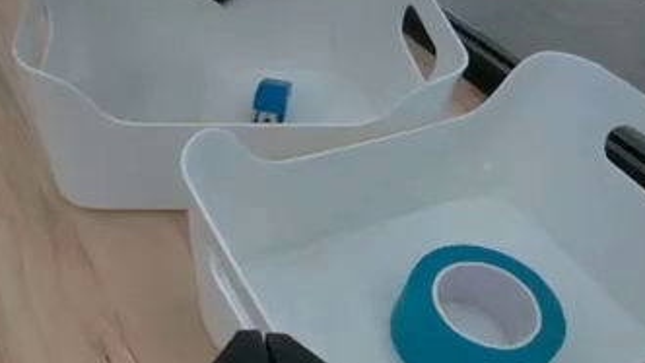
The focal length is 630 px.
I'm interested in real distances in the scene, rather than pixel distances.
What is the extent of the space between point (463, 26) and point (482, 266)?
225 millimetres

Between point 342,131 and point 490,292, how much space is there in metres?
0.090

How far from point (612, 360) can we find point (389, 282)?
96mm

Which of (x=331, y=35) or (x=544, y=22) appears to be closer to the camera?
(x=331, y=35)

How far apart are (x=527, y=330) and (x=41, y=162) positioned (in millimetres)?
247

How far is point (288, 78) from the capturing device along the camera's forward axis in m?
0.407

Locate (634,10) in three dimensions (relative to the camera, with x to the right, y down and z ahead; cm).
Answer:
(121.4, -66.6, 288.1)

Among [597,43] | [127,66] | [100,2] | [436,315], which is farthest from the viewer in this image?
[597,43]

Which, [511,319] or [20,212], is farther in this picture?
[20,212]

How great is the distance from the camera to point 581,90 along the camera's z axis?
0.307 meters

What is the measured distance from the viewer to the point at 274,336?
10.0cm

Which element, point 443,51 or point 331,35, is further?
point 331,35

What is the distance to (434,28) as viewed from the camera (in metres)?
0.334

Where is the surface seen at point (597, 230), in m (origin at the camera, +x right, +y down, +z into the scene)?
(0.121, 0.023, 0.311)

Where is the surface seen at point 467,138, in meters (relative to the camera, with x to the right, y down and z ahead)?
(0.065, -0.019, 0.315)

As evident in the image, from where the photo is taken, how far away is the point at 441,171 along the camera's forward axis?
1.047ft

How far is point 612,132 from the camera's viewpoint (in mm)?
310

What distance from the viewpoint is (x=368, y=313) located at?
0.279 metres

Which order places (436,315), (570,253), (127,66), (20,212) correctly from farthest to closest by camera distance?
(127,66) → (570,253) → (20,212) → (436,315)

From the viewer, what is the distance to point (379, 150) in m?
0.287

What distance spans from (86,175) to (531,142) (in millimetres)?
209

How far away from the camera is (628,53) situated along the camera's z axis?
102.30 inches

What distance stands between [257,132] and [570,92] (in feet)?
0.464
